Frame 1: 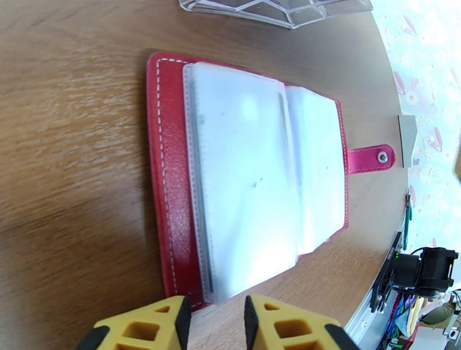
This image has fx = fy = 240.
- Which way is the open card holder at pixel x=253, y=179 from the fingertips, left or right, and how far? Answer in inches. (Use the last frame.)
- right 0.4in
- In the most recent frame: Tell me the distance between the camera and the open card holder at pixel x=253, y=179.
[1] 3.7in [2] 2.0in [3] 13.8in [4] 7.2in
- 1
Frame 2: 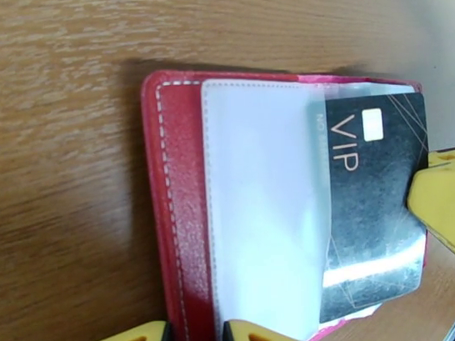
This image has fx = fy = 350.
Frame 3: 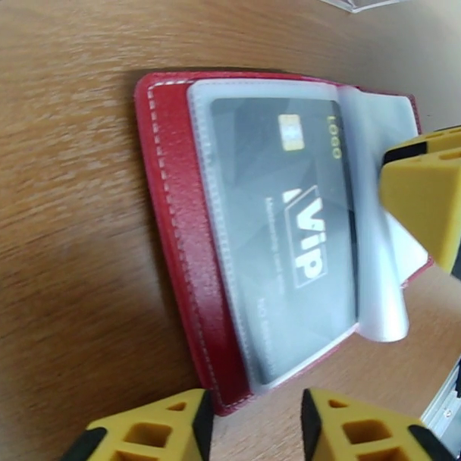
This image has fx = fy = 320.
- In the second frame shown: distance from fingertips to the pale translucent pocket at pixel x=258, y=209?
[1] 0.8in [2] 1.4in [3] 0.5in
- 2
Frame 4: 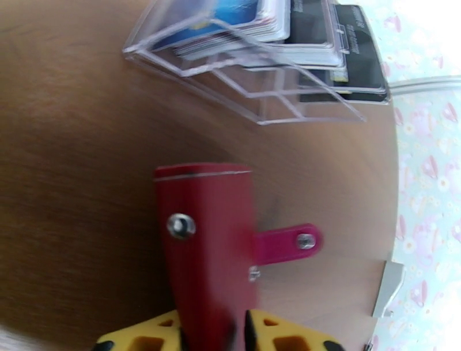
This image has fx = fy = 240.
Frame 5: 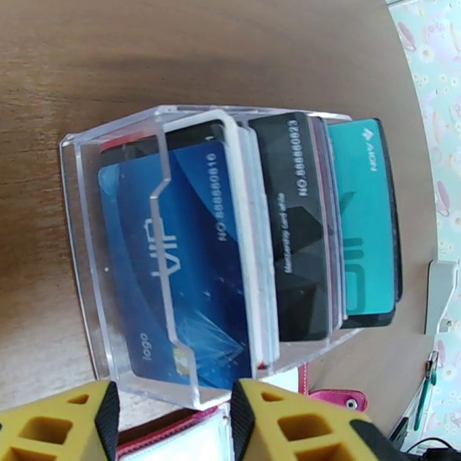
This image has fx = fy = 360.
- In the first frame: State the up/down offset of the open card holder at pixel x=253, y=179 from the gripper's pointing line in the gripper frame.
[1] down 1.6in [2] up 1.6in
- 2
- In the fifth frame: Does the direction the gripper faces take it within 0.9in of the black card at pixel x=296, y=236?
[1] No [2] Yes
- 1
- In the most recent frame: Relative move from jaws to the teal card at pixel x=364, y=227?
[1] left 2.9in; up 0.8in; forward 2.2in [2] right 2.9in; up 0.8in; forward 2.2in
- 2
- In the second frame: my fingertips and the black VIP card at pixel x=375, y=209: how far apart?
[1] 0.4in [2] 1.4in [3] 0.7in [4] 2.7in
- 4
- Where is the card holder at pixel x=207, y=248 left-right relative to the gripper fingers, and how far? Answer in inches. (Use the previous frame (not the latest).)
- left 0.3in
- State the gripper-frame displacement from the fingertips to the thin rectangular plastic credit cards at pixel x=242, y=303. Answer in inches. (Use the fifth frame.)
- right 0.6in; up 0.5in; forward 0.9in
